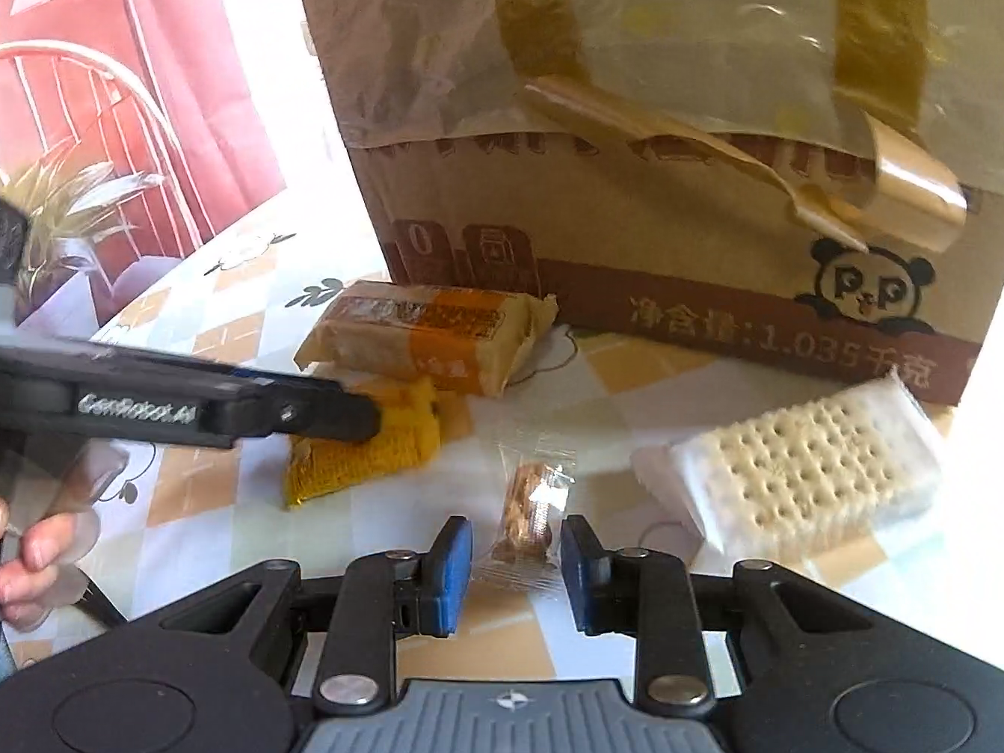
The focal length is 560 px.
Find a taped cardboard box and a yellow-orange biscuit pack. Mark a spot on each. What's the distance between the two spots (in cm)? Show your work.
Taped cardboard box: at (667, 146), depth ~ 17.1 cm
Yellow-orange biscuit pack: at (427, 333), depth ~ 22.9 cm
Offset across the image ~ 10.5 cm
Depth offset = 22.9 - 17.1 = 5.8 cm
Straight-line distance = sqrt(offset across the image**2 + depth offset**2) = sqrt(10.5**2 + 5.8**2) = 12.0 cm
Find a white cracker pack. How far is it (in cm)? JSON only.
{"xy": [801, 467], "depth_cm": 15.8}
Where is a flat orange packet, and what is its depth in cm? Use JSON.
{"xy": [360, 452], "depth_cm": 21.7}
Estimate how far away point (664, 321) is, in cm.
22.6
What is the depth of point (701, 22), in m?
0.133
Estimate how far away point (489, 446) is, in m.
0.216
